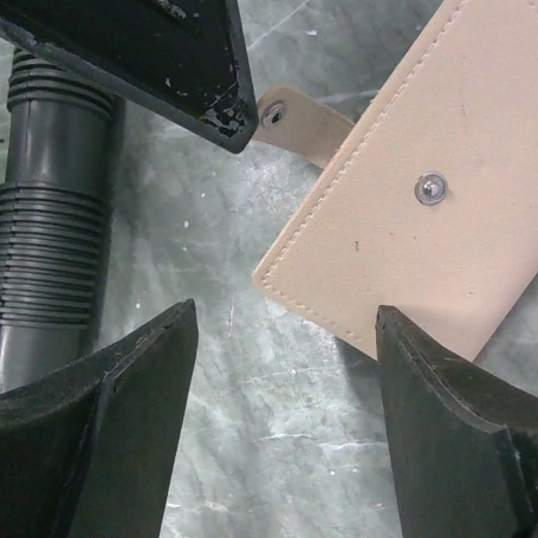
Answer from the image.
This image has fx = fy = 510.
Query: Is the target, the tan fold-over card holder at [505, 111], left or right of where the fingers are?
Result: right
